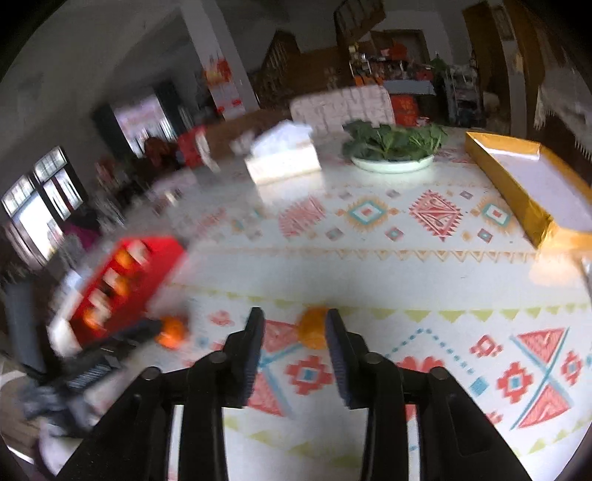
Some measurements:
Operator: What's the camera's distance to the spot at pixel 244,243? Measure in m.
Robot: Somewhere near 0.306m.
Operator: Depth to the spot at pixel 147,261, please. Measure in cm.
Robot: Somewhere near 35.8cm.
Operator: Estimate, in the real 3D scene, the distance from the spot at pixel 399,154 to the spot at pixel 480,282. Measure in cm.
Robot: Just about 23.8cm.
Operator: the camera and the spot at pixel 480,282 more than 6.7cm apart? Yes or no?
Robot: yes
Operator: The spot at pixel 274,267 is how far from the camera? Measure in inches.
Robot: 9.9in from the camera.
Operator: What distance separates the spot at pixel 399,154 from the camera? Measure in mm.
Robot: That's 318mm.
